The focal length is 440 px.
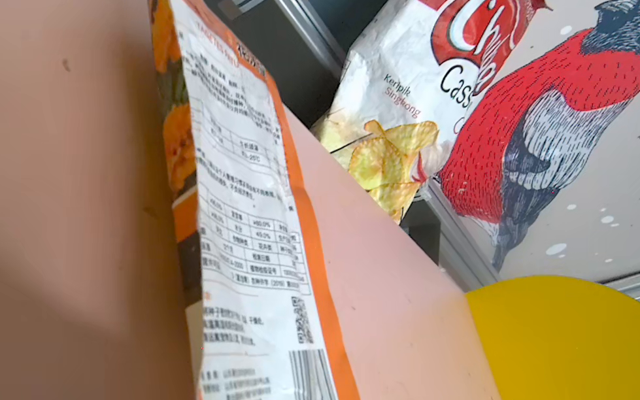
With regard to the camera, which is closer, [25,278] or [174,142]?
[25,278]

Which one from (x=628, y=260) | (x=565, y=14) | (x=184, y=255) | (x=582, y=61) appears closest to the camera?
(x=184, y=255)

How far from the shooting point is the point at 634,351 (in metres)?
0.419

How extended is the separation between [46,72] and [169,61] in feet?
0.122

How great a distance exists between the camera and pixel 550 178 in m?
0.640

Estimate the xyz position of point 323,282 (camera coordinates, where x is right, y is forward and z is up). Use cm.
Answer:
(0.0, 18.6, -3.2)

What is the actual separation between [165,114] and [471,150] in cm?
50.7

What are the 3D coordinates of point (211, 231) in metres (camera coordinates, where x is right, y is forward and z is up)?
(-0.031, 0.122, -0.008)

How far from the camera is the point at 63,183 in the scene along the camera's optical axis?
0.094 meters

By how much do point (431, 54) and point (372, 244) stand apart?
137 millimetres

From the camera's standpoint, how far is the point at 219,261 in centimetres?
12.1

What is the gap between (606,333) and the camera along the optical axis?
0.433 meters

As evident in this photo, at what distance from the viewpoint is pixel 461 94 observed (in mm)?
369

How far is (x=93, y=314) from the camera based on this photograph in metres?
0.088

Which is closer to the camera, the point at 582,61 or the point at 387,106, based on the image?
the point at 387,106

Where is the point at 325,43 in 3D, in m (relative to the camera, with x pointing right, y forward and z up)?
(-0.001, 0.373, 0.114)

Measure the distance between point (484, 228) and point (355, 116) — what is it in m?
0.401

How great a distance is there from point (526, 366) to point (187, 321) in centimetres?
41.0

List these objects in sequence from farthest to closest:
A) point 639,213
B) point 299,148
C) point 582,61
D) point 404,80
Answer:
point 639,213
point 582,61
point 404,80
point 299,148

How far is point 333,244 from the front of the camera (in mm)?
231

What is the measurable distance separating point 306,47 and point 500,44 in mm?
139

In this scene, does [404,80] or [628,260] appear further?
[628,260]

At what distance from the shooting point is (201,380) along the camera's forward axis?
9.8 cm
